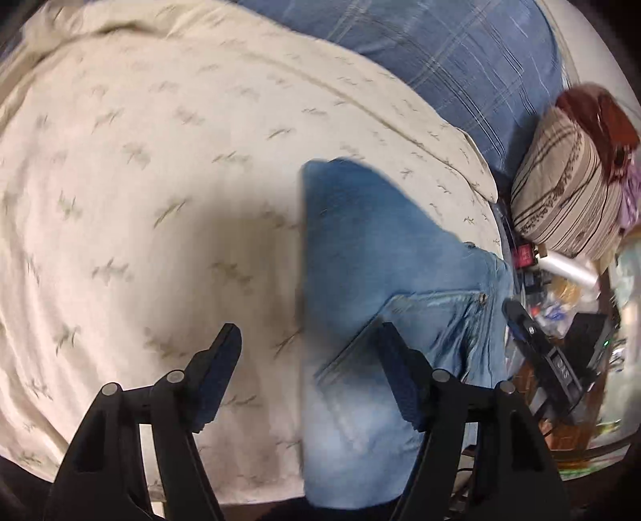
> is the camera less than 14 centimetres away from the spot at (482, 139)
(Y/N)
N.
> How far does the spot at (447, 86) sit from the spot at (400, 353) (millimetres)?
The distance is about 398 millimetres.
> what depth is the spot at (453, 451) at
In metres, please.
The depth is 0.042 metres.
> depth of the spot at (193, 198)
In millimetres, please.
Around 130 millimetres.
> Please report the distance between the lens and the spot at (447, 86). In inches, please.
Roughly 10.4 inches from the viewpoint.
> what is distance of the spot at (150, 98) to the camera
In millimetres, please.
That's 125 millimetres.
